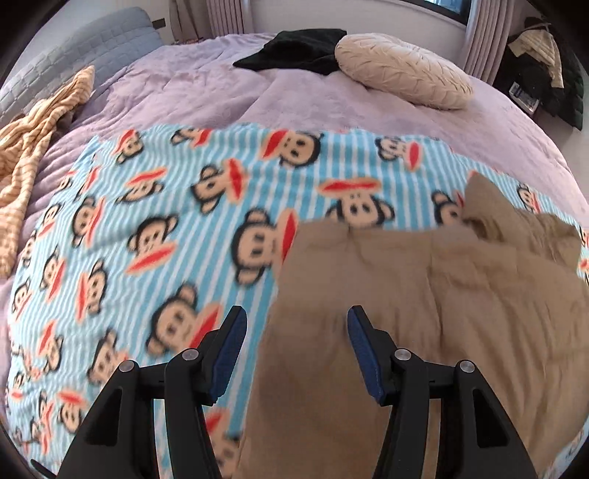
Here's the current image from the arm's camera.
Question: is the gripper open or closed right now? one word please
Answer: open

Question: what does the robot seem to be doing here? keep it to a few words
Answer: folding or picking up clothing

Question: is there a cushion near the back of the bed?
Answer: yes, there's a cushion near the back of the bed.

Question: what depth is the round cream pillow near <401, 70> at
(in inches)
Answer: 11.8

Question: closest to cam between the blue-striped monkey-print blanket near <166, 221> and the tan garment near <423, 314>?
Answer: tan garment

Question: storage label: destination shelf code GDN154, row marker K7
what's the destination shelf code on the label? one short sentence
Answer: the destination shelf code is GDN154.

